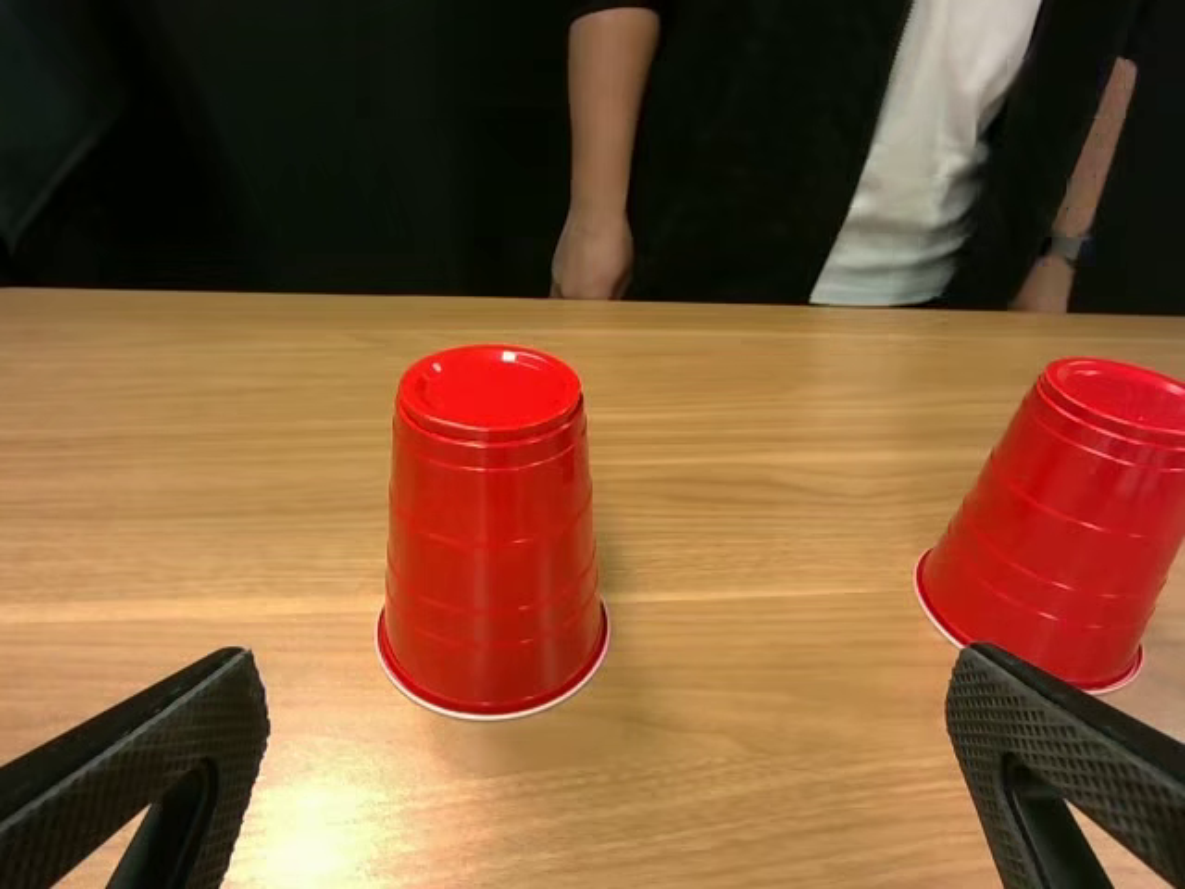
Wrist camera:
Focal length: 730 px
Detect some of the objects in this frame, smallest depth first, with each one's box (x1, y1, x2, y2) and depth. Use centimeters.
1. red plastic cup: [378, 344, 609, 719], 24.8 cm
2. red plastic cup: [915, 357, 1185, 693], 27.8 cm

